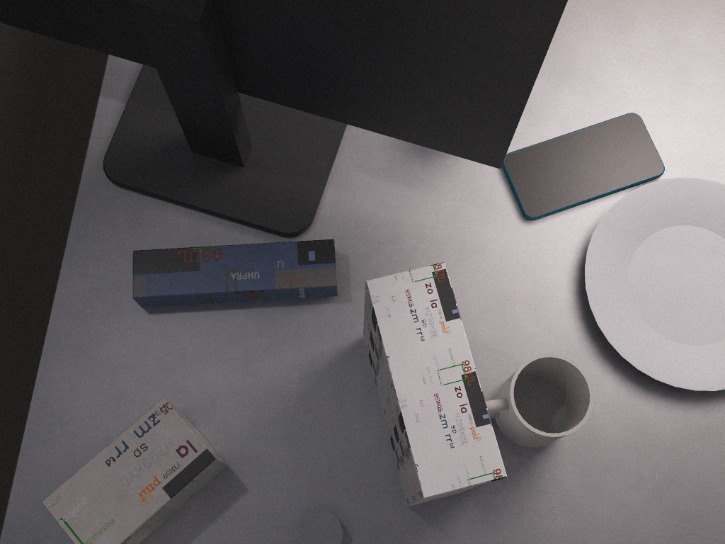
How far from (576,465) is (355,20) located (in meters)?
0.46

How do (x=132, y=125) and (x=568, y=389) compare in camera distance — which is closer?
(x=568, y=389)

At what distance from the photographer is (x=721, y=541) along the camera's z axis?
2.683 feet

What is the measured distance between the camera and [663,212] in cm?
89.4

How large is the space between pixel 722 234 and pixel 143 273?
0.56 metres

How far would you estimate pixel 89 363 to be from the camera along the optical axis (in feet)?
2.81

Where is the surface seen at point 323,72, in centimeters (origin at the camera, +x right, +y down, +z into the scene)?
(-3.1, -15.8, 71.7)

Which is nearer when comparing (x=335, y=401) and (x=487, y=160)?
(x=487, y=160)

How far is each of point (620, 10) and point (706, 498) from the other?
1.660ft

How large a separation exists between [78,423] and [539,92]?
1.843 feet

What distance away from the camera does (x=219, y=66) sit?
72.4 cm

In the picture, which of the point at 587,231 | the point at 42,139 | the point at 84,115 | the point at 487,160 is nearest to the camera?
the point at 487,160

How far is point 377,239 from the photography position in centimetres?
89.4

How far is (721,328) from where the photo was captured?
2.847ft

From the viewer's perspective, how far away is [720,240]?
2.927 feet

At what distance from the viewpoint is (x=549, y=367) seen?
81.0cm

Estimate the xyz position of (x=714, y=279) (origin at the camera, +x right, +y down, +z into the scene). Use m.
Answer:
(0.342, 0.007, 0.881)

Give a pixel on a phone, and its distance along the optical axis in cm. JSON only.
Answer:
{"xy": [582, 166], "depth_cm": 90.8}
